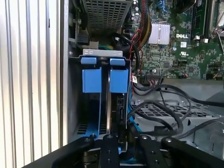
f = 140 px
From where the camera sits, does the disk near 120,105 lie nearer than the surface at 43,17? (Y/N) Y.
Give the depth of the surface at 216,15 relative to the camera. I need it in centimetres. 29.5 cm.
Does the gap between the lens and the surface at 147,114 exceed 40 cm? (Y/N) N.
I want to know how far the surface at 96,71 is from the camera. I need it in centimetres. 15.4 cm.
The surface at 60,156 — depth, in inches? 3.2 in.
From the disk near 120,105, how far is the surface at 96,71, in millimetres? 48 mm.
